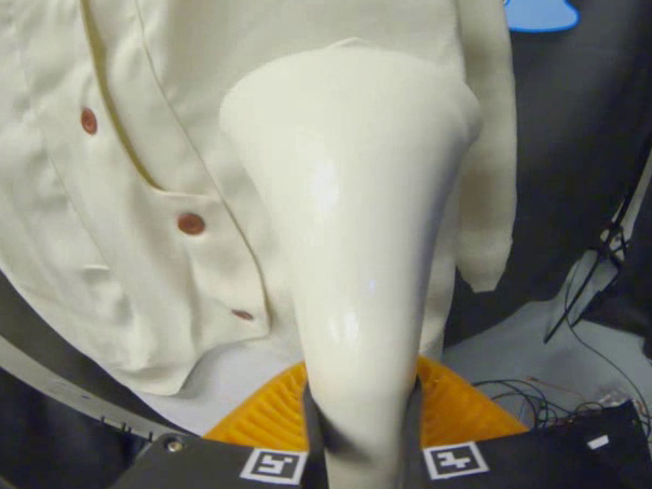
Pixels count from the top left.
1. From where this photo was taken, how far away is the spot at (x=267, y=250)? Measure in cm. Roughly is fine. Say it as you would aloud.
Twenty centimetres.
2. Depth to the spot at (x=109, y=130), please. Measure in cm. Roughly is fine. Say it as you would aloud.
Sixteen centimetres.
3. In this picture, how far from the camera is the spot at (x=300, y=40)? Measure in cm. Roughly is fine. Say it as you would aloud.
Fourteen centimetres.
